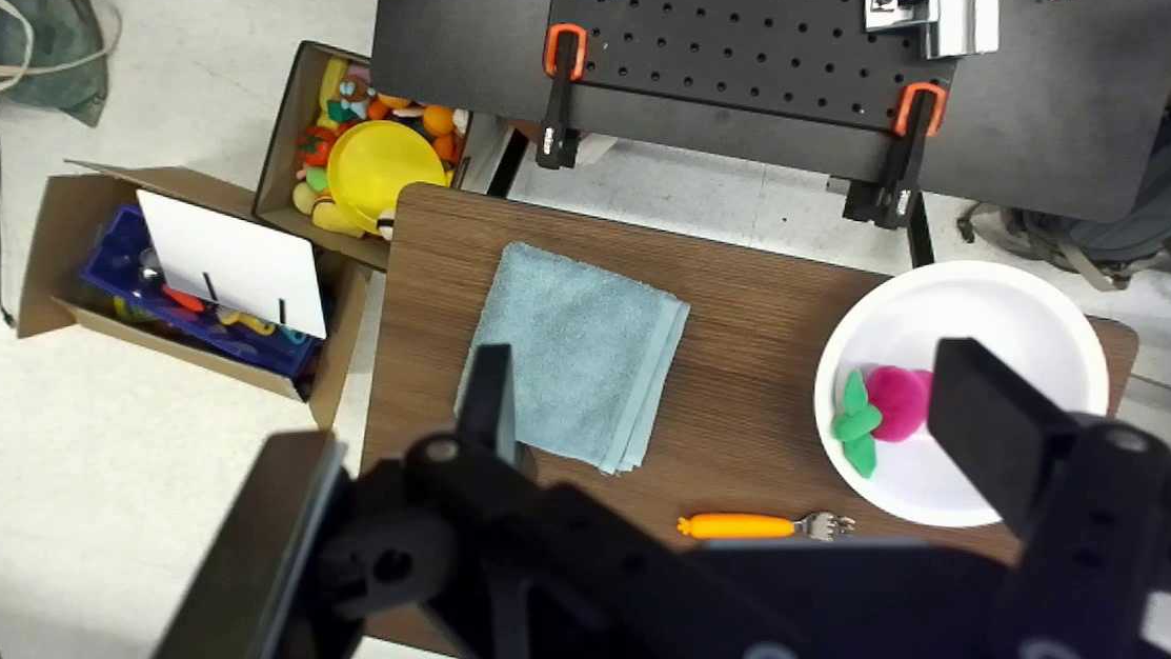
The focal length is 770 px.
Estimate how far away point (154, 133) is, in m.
1.45
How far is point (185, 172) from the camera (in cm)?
140.7
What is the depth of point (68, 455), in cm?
154.5
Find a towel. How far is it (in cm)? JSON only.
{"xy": [589, 325], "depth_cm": 62.5}
